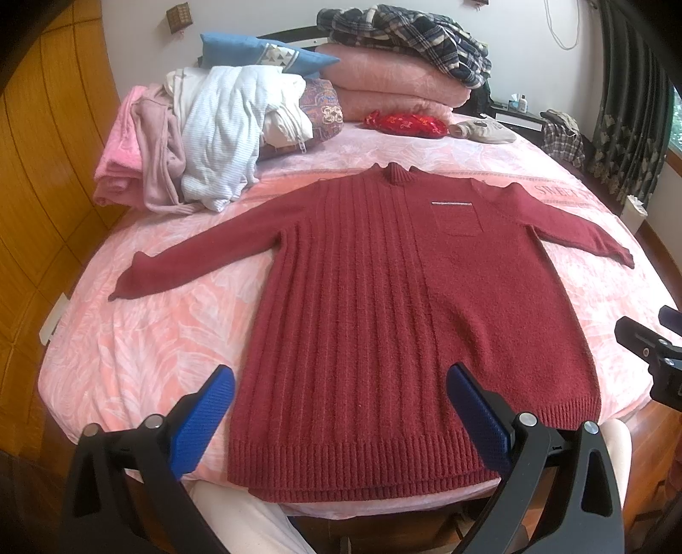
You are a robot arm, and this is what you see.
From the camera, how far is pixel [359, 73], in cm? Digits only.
70.6
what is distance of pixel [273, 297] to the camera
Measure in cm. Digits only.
34.9
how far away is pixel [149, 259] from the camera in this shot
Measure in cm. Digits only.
43.5
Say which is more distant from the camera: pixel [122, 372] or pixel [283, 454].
pixel [122, 372]
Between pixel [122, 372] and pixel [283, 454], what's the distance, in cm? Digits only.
30.4
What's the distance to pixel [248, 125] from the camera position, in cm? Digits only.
49.7
